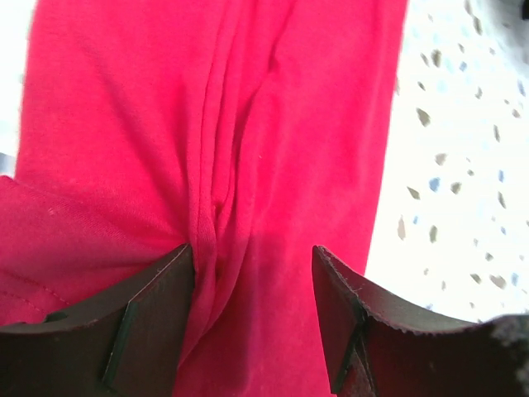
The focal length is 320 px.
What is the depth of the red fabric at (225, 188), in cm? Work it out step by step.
Real size ≈ 18.4 cm
Edges: (19, 159), (375, 209)
Apparent size = √((375 − 19)² + (209 − 159)²) = 359 px
Depth = focal length × real size / apparent size = 320 × 18.4 / 359 = 16.4 cm
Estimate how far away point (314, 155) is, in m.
0.186
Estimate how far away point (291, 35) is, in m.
0.188
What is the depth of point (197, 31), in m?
0.158
